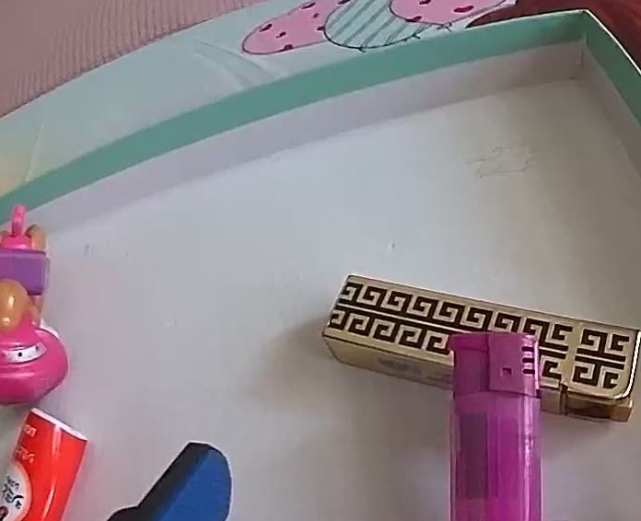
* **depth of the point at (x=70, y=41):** 441 millimeters.
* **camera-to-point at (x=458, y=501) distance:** 111 millimeters.
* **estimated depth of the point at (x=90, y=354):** 196 millimeters.
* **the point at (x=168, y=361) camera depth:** 181 millimeters.
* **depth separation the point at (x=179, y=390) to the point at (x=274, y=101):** 34 millimeters.
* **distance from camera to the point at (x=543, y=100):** 192 millimeters.
